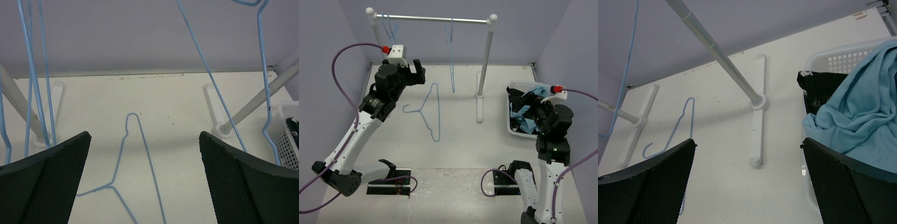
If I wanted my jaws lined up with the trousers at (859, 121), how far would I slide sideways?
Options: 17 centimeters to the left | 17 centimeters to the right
17 centimeters to the right
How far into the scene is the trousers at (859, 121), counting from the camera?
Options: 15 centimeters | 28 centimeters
28 centimeters
